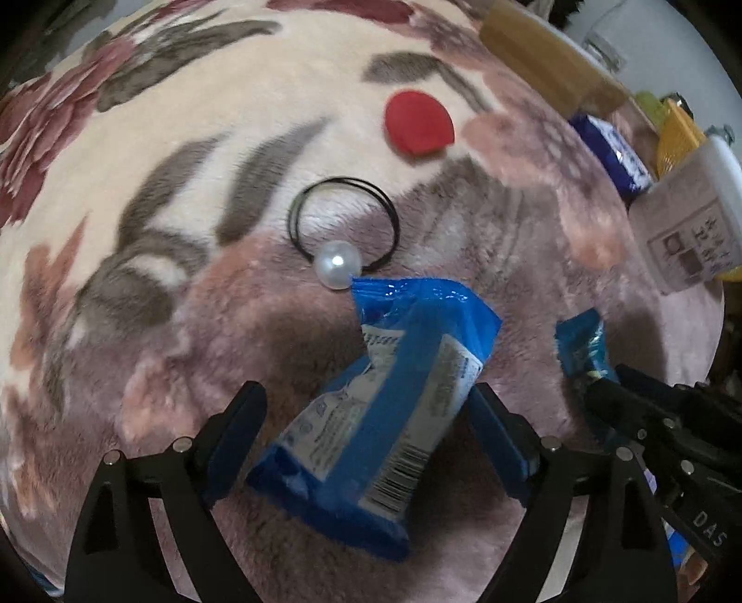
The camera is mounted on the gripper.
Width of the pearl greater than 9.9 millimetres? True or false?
True.

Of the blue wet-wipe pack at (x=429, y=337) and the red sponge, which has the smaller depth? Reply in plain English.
Between the blue wet-wipe pack at (x=429, y=337) and the red sponge, the one more in the foreground is the blue wet-wipe pack.

